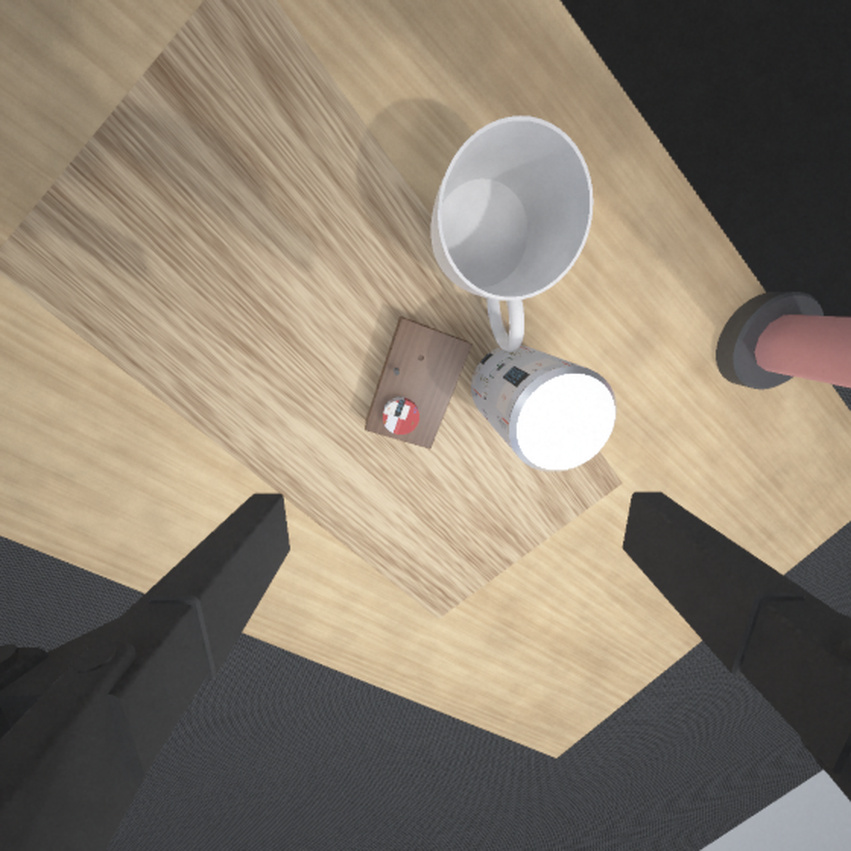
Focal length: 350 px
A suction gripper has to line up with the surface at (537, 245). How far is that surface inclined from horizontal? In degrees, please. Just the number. 82
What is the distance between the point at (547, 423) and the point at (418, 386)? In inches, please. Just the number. 4
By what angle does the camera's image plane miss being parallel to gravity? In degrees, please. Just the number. 68
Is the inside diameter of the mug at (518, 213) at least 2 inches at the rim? yes
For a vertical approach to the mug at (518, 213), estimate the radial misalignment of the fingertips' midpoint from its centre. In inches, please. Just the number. 5
